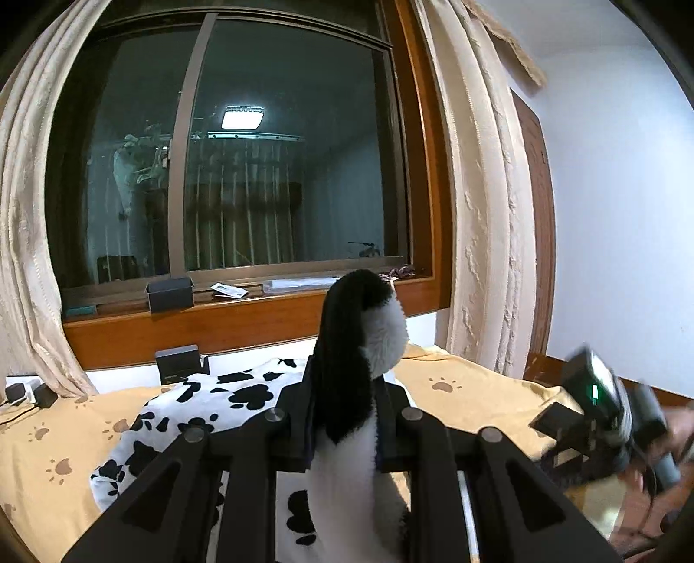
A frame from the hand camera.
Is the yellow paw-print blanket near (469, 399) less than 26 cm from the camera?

Nope.

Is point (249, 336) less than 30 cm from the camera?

Nope.

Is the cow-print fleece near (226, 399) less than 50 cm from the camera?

Yep.

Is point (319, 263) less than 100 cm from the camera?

Yep.

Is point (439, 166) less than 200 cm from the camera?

Yep.

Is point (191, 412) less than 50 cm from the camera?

Yep.

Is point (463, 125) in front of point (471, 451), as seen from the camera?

Nope.

